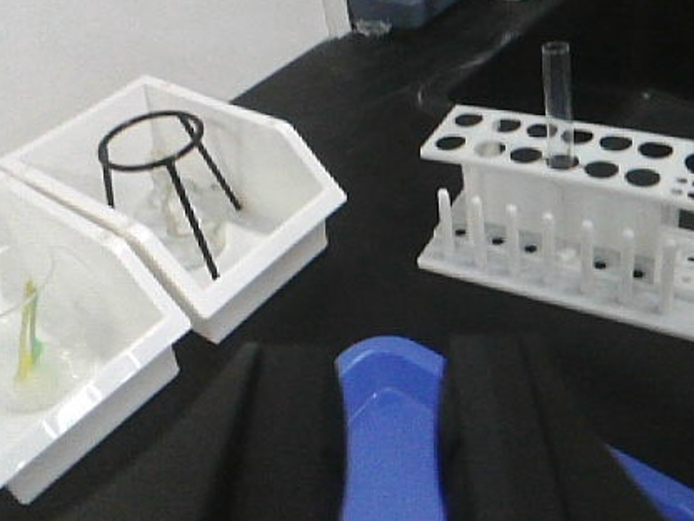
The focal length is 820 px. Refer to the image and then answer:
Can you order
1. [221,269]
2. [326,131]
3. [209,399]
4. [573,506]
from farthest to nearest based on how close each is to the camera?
[326,131]
[221,269]
[209,399]
[573,506]

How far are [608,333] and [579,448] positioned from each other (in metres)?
0.520

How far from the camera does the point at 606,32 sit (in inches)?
42.87

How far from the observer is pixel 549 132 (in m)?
0.598

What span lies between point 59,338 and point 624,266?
429 millimetres

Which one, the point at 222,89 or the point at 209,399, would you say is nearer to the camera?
the point at 209,399

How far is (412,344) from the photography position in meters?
0.570

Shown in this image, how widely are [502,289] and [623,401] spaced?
129 mm

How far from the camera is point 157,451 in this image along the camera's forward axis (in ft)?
0.314

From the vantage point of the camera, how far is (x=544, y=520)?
0.082m

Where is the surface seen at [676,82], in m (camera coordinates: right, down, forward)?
(0.458, -0.246, 1.106)

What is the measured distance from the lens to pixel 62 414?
535 mm

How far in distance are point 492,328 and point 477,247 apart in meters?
0.067

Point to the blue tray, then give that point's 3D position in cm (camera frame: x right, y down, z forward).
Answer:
(391,466), at (2.9, 13.0, 53.8)

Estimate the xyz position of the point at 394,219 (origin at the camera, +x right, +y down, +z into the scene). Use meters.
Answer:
(0.043, -0.035, 0.721)

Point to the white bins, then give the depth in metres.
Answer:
(124, 268), 0.571 metres

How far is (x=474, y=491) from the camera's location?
8.6cm

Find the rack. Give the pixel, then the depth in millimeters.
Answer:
[584, 212], 583 millimeters

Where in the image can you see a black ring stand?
(172, 176)

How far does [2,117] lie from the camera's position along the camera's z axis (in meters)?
0.742
